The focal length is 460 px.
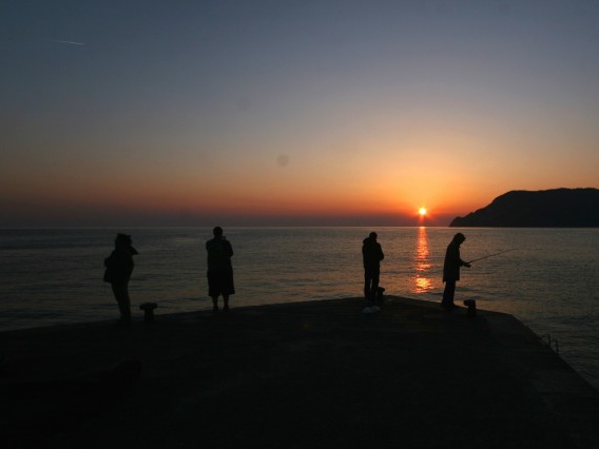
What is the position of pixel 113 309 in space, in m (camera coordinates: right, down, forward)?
(-9.38, 4.28, 22.94)

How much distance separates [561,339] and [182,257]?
55107mm

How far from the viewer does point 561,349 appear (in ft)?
47.4

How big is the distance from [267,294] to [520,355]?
2118 centimetres

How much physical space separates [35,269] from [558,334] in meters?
47.8

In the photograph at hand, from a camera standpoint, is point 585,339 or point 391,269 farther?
point 391,269

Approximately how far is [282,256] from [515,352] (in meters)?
59.7

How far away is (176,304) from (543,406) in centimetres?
2139

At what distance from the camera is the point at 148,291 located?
29450 millimetres

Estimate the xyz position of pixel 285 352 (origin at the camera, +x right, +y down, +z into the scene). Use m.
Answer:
(-0.22, 2.01, 7.16)

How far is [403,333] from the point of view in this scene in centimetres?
864

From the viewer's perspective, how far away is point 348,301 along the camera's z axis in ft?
43.2

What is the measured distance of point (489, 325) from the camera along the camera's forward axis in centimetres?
949

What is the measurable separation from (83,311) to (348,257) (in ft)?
157

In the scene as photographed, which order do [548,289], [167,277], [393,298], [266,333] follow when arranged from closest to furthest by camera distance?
[266,333]
[393,298]
[548,289]
[167,277]

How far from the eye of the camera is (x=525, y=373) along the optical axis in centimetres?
603

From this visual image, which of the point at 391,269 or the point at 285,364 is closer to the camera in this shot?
the point at 285,364

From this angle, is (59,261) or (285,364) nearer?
(285,364)

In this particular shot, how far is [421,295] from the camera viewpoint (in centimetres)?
2848

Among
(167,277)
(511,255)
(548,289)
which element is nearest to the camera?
(548,289)

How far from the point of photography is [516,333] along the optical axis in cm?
863

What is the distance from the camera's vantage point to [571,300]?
25.7 metres

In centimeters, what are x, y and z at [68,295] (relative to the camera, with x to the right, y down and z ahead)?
(-1438, 442, 2826)
